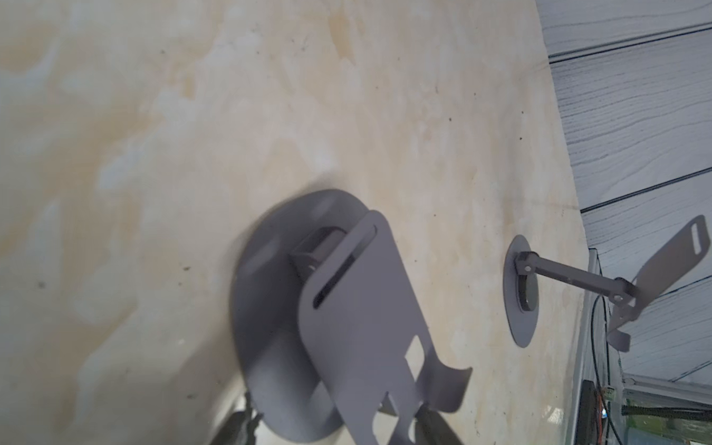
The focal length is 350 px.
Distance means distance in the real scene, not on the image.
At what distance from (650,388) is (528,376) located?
21.65 inches

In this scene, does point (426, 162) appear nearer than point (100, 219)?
No

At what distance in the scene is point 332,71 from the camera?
14.1 centimetres

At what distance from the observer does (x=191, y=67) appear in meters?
0.095

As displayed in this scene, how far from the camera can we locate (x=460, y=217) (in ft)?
0.740

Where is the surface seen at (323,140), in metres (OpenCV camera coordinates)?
(-0.013, -0.029, 0.135)

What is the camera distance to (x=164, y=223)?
0.088 meters

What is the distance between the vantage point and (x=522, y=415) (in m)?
0.294

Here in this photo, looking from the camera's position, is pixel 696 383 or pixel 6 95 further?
pixel 696 383

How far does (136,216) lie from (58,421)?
0.043 meters

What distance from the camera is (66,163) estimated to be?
0.072 metres

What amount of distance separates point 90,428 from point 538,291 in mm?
335

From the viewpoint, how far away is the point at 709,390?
63.8 cm

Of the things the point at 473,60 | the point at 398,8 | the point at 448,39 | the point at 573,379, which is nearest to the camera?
the point at 398,8

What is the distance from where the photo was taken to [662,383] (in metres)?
0.674

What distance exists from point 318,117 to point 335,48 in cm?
3.1

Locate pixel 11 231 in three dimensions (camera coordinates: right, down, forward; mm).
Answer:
(-69, 2, 65)

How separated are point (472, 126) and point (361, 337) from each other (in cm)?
17.8

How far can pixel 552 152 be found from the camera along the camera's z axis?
0.421 meters

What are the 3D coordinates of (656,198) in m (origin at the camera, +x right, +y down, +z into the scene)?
(0.403, -0.032, 0.518)

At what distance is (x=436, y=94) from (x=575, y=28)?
1.132 feet

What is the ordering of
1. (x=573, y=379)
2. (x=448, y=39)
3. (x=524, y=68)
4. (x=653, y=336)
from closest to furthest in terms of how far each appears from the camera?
(x=448, y=39), (x=524, y=68), (x=573, y=379), (x=653, y=336)
